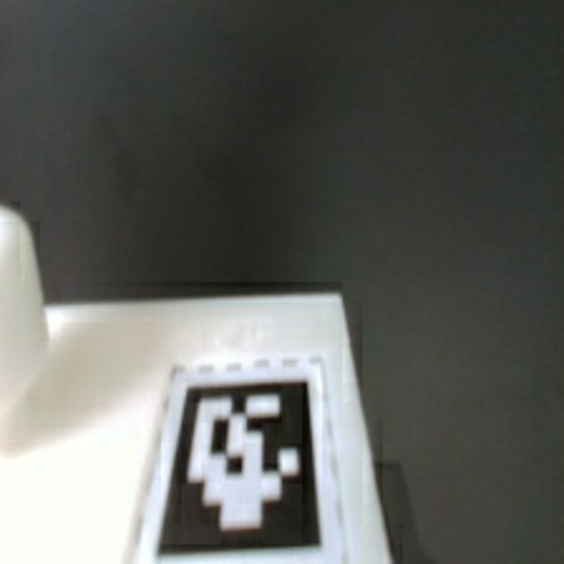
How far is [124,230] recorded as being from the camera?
0.132 meters

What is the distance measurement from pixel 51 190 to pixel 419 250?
12.0 centimetres

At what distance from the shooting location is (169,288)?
13.6 centimetres

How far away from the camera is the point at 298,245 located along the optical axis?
0.131m

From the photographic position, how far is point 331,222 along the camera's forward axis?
5.05 inches

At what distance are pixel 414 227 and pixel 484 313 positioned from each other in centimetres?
3.0

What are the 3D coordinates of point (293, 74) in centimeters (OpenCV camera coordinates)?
(0.2, -3.4, 11.8)

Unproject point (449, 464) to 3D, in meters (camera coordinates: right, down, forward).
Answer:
(0.061, 0.039, 0.149)

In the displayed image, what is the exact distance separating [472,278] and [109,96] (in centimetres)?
11.9

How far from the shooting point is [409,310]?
0.135 meters

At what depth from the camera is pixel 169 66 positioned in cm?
11.9

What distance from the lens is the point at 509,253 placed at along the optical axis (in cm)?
12.9

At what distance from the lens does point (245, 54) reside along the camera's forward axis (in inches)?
4.61

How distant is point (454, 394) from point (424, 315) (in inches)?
0.85

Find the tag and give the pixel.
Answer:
(242, 462)
